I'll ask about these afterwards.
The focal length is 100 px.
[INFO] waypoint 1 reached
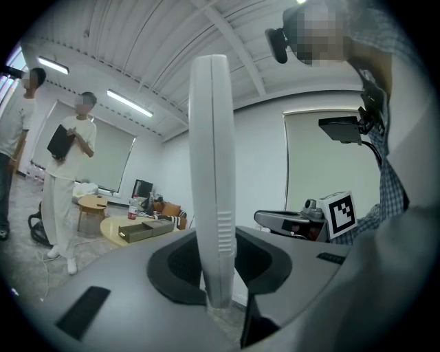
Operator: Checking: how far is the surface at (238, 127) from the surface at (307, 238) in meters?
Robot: About 2.04 metres
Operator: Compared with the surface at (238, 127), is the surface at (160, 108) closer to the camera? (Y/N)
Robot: N
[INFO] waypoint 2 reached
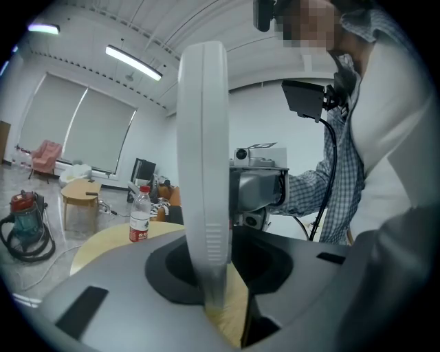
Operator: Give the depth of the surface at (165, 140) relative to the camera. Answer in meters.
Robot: About 2.95 metres
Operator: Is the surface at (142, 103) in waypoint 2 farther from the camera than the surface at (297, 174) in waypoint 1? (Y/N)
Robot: Y
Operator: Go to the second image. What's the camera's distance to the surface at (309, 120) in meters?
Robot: About 1.01 metres
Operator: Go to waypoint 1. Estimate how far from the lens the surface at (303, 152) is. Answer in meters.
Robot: About 1.21 metres
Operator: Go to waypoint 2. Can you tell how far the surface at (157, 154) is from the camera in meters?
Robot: About 3.10 metres
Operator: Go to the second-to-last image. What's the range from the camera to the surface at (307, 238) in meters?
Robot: About 0.13 metres
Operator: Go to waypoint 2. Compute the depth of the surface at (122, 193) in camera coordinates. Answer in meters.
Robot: About 2.32 metres
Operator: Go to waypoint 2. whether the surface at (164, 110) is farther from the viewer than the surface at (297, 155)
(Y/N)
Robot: Y
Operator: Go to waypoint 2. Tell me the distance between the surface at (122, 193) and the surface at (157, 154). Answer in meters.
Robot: About 1.61 metres
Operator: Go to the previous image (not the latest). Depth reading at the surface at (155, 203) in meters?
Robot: About 2.11 metres
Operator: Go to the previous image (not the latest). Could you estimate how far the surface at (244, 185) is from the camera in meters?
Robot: About 1.54 metres
